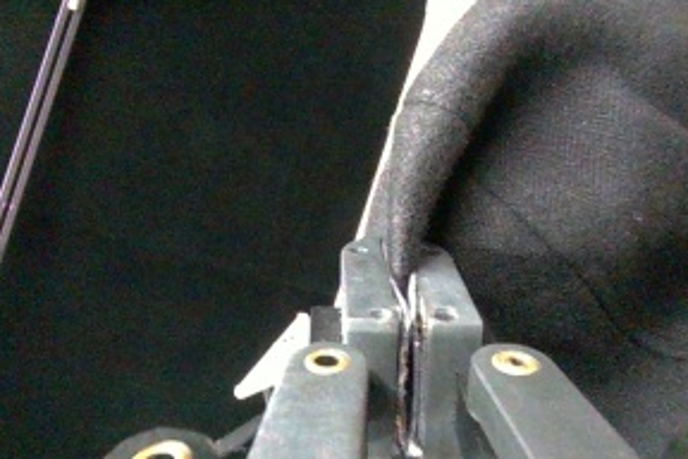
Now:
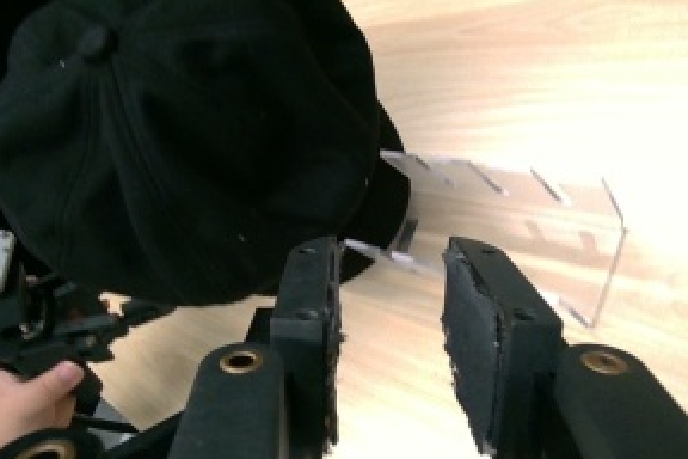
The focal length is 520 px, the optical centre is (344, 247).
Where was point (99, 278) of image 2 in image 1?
moved
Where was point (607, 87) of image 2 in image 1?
out of view
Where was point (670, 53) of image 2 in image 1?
out of view
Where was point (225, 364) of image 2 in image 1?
on the gripper
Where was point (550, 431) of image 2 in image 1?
on the gripper
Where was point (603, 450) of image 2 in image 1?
on the gripper
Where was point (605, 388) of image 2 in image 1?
on the gripper
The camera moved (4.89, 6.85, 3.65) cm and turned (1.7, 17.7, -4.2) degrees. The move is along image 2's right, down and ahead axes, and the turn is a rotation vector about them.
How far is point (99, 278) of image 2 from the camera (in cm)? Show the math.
Match in image 1: it moved, so can't triangulate
Depth by eye ≈ 26.0 cm
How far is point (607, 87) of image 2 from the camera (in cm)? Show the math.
Match in image 1: out of view, so can't triangulate
Depth by eye ≈ 33.9 cm
